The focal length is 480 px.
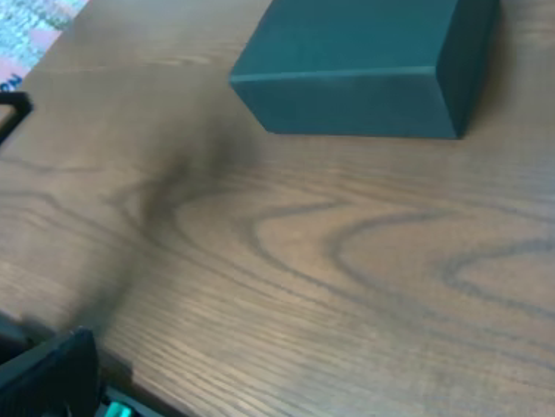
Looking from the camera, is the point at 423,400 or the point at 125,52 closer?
the point at 423,400

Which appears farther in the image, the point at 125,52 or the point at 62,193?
the point at 125,52

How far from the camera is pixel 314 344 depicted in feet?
1.172

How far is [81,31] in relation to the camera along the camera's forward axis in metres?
0.950

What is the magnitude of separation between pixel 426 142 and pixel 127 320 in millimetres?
321

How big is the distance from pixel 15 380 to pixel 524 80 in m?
0.413

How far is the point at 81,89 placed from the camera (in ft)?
2.648

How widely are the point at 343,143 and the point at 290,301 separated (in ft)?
0.513

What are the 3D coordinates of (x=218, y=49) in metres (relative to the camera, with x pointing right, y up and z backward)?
(-0.079, 0.218, -0.656)

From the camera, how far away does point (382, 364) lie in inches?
12.74

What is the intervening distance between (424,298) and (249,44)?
0.286 m

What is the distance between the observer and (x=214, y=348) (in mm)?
402

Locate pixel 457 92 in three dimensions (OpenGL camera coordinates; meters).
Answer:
(0.141, 0.091, -0.358)

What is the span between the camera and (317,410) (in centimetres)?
33.1

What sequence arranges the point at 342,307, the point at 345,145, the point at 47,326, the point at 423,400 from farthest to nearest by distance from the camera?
the point at 47,326 > the point at 345,145 > the point at 342,307 > the point at 423,400

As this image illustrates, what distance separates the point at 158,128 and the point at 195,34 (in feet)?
0.595

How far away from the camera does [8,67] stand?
116.1 centimetres

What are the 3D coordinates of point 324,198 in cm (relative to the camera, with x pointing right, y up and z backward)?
(4.3, 0.9, -42.5)

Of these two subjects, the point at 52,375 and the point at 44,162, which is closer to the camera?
the point at 52,375

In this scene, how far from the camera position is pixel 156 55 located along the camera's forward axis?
73.8 cm

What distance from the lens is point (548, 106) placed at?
35.5 cm

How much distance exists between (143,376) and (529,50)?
0.437m

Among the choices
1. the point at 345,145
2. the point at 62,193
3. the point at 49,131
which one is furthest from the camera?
the point at 49,131
